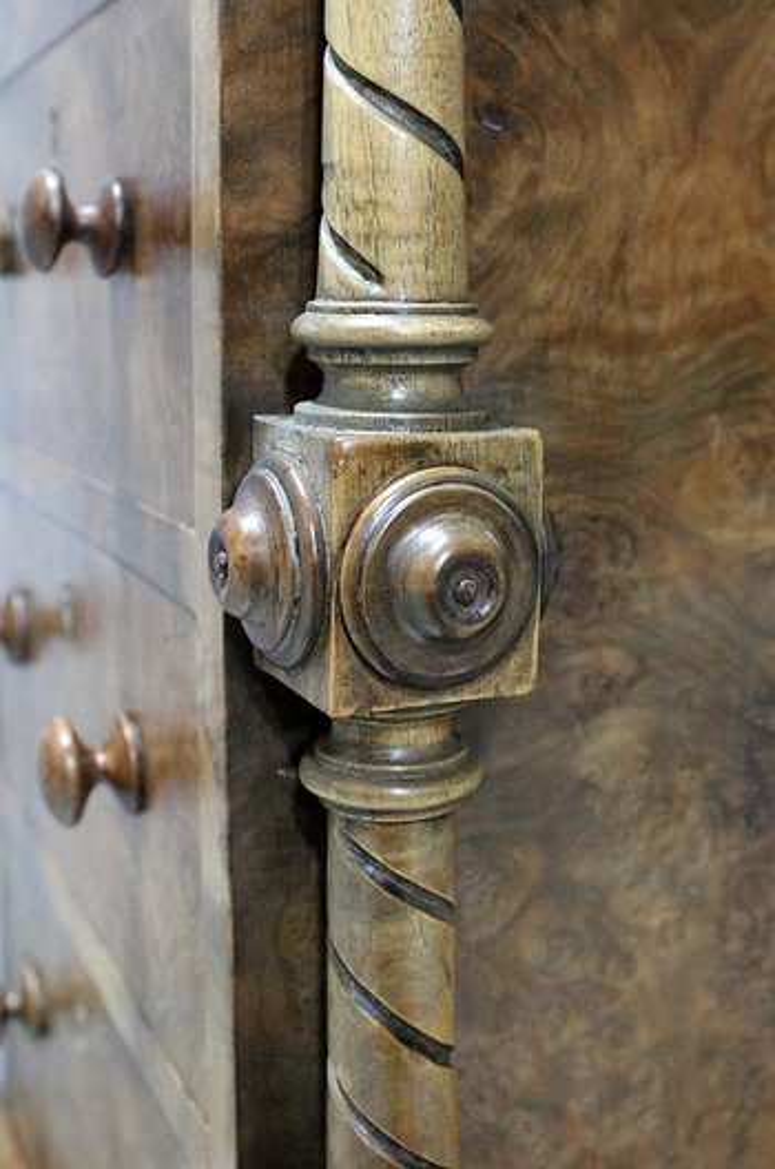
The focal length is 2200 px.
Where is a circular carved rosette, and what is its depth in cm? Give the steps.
Location: (439, 578)
Opposite edges: (404, 683), (472, 472)
Apparent span = √((472 - 404)² + (683 - 472)²) = 222 px
Actual span ≈ 5.7 cm
Depth = focal length · actual span / apparent span = 2200 · 5.7 / 222 = 56.5 cm
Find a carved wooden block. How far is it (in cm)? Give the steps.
Location: (388, 561)
Opposite edges: (215, 543), (539, 578)
Apparent span = √((539 - 215)² + (578 - 543)²) = 326 px
Actual span ≈ 8.5 cm
Depth = focal length · actual span / apparent span = 2200 · 8.5 / 326 = 57.4 cm
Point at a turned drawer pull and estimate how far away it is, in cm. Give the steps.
Location: (91, 767)
Opposite edges: (40, 776), (145, 760)
Apparent span = √((145 - 40)² + (776 - 760)²) = 106 px
Actual span ≈ 3.6 cm
Depth = focal length · actual span / apparent span = 2200 · 3.6 / 106 = 74.7 cm
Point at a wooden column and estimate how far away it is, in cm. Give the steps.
Location: (390, 937)
Opposite edges: (390, 720), (390, 1163)
Apparent span = 1163 - 720 = 443 px
Actual span ≈ 12.4 cm
Depth = focal length · actual span / apparent span = 2200 · 12.4 / 443 = 61.6 cm
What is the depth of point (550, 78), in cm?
66.1
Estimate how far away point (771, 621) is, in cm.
72.8
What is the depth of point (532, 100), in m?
0.660
